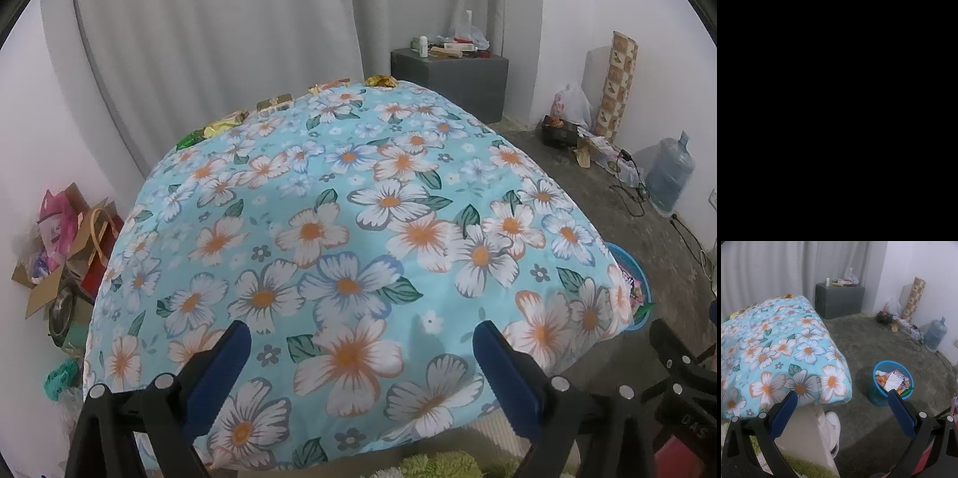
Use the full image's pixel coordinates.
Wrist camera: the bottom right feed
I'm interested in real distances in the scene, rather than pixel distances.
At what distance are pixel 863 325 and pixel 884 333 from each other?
27.2cm

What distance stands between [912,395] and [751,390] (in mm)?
933

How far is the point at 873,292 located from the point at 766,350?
151.3 centimetres

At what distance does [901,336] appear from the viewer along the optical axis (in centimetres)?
122.8

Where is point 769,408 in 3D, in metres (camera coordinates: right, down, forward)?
(-0.118, 0.080, 0.150)

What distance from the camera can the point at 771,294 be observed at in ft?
3.272

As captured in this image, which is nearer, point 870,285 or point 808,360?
point 808,360

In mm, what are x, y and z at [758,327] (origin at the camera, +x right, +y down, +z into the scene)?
(-262, -106, 287)

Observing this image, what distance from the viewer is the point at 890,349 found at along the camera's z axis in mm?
1029

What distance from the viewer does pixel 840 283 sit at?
1111 millimetres

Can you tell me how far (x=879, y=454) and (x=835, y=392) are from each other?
1.928ft

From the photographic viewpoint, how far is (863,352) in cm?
97.5

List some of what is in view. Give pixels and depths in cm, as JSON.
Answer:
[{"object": "bin", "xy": [878, 398], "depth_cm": 57.2}]

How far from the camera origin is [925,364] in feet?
3.070

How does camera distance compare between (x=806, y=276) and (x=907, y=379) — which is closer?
(x=907, y=379)

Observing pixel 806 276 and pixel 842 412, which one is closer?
pixel 842 412

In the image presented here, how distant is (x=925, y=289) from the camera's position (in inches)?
38.38

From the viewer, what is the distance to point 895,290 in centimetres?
129.8
